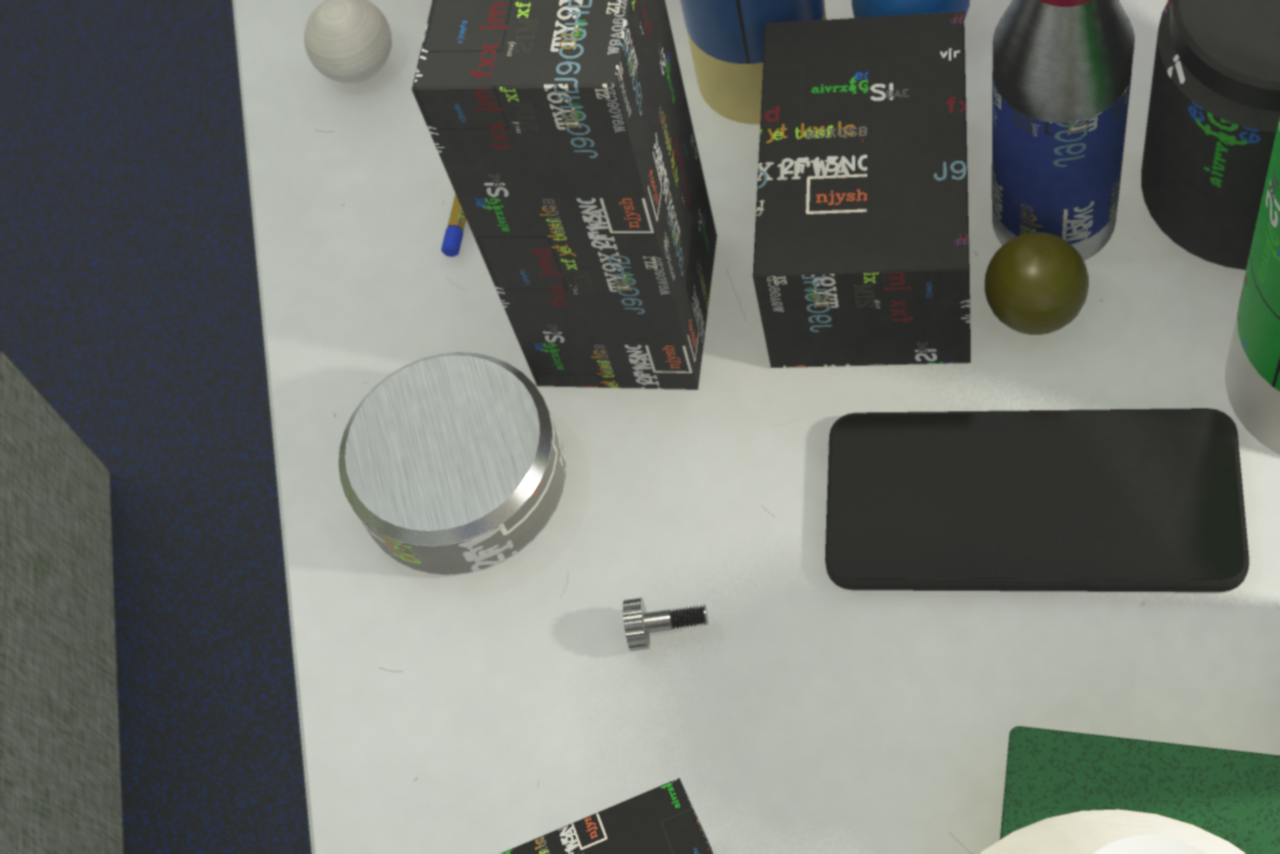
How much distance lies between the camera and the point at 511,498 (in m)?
0.675

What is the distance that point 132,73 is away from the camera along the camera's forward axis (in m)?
1.795

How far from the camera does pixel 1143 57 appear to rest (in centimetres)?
76.9

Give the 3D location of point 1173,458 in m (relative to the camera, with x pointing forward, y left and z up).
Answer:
(0.666, -0.198, -0.012)

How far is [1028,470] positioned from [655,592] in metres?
0.148

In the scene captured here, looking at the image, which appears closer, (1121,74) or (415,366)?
(1121,74)

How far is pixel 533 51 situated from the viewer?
0.575m

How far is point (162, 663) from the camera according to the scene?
146.2 centimetres

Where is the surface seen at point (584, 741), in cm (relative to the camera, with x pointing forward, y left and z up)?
(65.9, 2.0, -11.5)

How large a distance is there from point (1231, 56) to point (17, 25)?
152.3 centimetres

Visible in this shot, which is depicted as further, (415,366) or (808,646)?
(415,366)

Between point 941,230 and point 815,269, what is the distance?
4.8 centimetres

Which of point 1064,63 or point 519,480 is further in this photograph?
point 519,480

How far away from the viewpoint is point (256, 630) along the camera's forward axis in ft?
4.798

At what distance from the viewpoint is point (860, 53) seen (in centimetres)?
70.9

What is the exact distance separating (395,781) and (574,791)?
0.223 feet

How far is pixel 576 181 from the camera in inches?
23.99
